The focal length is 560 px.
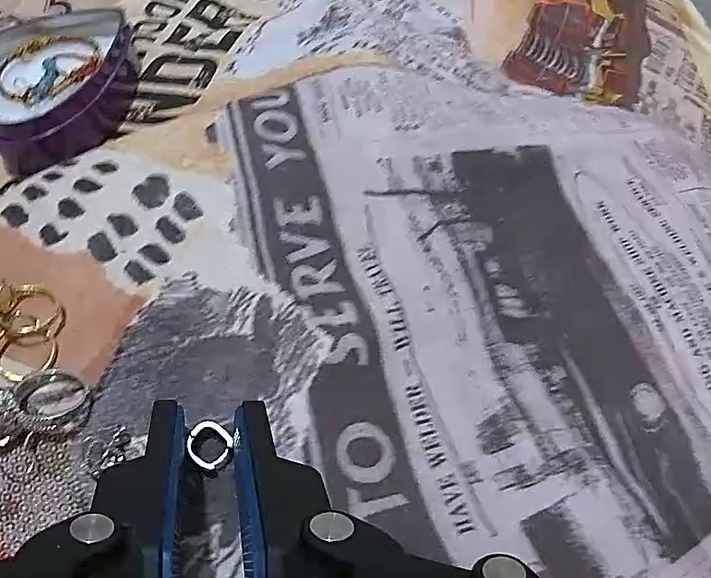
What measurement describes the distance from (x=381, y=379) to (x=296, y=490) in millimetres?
64

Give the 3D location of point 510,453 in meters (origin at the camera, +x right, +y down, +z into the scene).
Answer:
(0.045, 0.044, 0.146)

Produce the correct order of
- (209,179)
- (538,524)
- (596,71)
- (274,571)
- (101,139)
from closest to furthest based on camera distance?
1. (274,571)
2. (538,524)
3. (209,179)
4. (101,139)
5. (596,71)

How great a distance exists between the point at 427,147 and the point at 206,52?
146 mm

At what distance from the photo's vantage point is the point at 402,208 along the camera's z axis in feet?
0.654

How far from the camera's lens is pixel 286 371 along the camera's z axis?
14.1cm

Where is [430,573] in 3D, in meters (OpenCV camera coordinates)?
(0.013, 0.040, 0.073)

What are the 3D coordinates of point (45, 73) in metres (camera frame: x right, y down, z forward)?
(-0.151, -0.112, 0.237)

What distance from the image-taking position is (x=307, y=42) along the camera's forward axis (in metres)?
0.289

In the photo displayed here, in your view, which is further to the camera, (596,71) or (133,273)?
(596,71)

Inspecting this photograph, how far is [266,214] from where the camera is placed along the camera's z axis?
0.585 feet

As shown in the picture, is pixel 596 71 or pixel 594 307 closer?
pixel 594 307

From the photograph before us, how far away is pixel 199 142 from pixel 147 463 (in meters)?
0.132

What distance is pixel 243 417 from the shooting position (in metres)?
0.110

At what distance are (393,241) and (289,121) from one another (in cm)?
6.1

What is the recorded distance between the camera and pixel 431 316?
170mm

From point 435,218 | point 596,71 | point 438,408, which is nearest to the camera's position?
point 438,408

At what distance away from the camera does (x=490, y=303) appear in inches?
7.23

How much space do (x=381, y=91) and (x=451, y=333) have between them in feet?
0.365

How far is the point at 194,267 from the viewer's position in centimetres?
16.1

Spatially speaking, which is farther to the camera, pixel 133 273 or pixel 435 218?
pixel 435 218

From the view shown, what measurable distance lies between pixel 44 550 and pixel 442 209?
0.174 metres

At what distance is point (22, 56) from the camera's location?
24.7 cm
